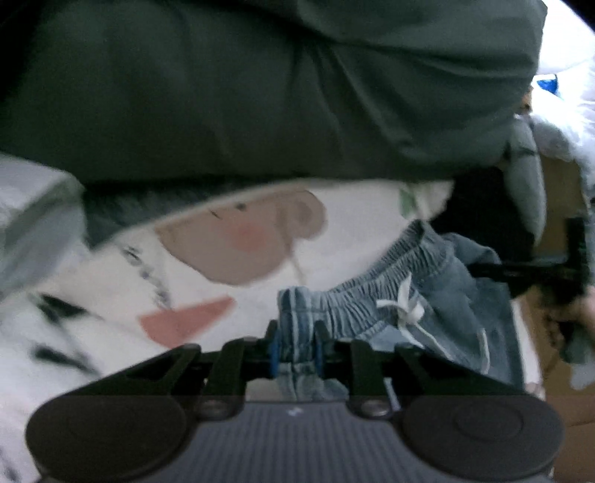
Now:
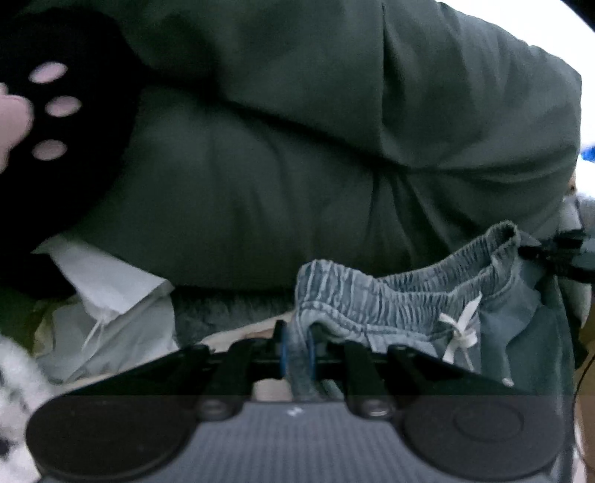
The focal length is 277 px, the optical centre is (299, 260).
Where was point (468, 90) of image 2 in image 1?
out of view
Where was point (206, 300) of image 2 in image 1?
[116, 197]
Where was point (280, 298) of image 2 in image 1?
[196, 187]
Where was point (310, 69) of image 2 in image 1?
out of view
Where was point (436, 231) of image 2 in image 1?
[368, 112]
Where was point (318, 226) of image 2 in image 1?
[228, 95]
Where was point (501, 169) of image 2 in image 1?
[445, 58]
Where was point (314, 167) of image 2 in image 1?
[223, 33]
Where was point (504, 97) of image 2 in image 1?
out of view
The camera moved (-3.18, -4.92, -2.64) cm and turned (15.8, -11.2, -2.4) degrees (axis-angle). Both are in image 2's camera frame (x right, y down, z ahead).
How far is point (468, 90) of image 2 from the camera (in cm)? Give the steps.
Match in image 1: out of view, so can't triangulate
Depth ≈ 20.4 cm
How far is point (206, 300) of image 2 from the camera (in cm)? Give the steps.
Match in image 1: (116, 197)
Lens distortion: too large to triangulate
Depth ≈ 32.1 cm
